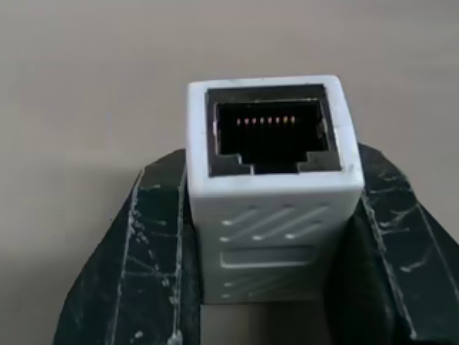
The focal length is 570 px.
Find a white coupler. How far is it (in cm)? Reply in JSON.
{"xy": [273, 201], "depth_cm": 7.0}
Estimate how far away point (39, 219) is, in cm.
9.7
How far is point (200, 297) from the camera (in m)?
0.087
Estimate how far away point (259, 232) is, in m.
0.075
